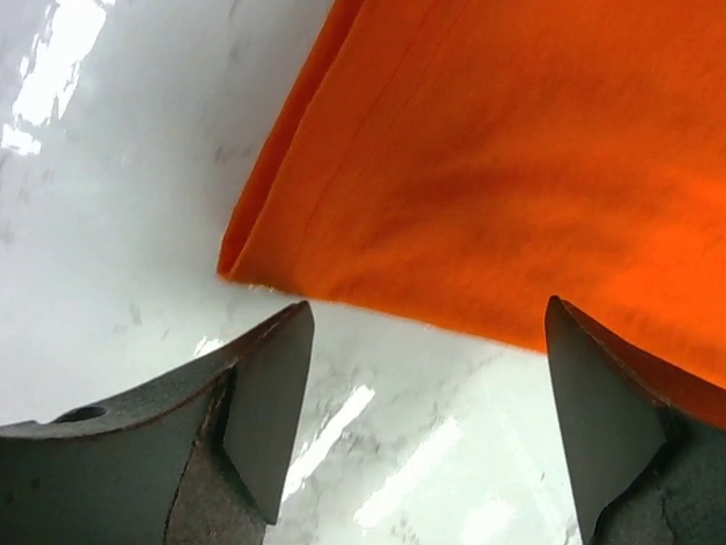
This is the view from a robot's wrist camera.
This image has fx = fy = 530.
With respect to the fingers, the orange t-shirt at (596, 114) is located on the right.
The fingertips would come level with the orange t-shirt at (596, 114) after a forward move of 4.1 centimeters.
